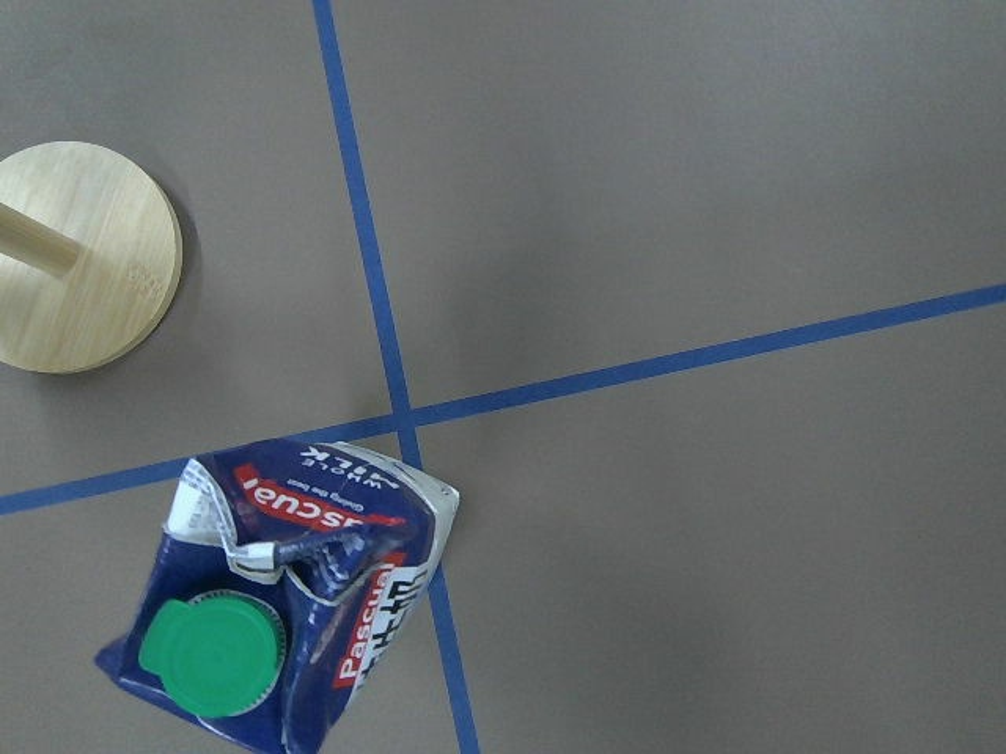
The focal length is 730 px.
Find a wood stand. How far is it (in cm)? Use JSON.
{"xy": [88, 226], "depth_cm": 39.2}
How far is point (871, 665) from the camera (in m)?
0.384
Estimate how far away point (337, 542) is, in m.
0.203
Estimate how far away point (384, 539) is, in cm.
21.0
